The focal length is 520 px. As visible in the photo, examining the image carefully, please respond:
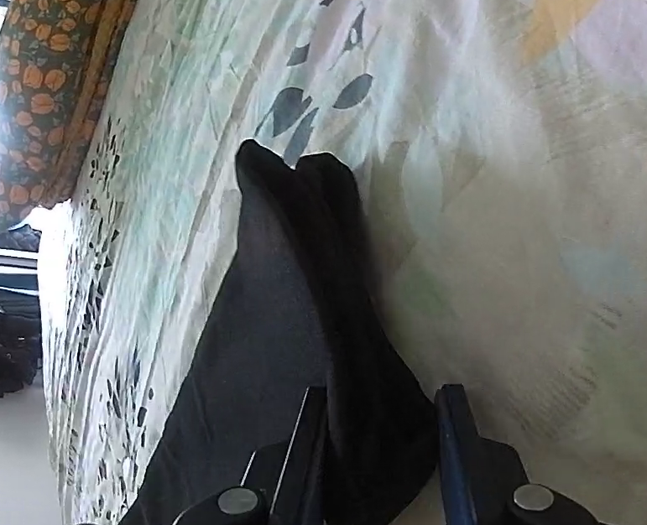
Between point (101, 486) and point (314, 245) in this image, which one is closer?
point (314, 245)

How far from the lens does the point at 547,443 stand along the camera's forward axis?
0.102m

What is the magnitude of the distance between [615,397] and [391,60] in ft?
0.446

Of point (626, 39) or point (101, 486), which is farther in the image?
point (101, 486)

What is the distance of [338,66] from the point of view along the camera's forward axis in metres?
0.209

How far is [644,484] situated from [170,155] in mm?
460

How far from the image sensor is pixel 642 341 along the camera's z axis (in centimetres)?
8.7

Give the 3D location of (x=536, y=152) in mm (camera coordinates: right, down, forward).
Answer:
(50, -26, 113)

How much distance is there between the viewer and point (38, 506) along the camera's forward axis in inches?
86.15

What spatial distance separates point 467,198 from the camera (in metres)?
0.133

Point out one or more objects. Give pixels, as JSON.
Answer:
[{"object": "pants", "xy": [289, 330]}]

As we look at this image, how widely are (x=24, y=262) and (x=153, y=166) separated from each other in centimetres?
310.3

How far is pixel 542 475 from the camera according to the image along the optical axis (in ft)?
0.335

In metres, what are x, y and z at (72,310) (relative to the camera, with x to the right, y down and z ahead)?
(-0.524, 0.097, 0.982)

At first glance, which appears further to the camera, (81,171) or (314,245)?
(81,171)

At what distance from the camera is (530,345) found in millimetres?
109

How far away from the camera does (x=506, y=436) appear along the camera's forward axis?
11.1 cm

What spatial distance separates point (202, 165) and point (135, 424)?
0.275 metres
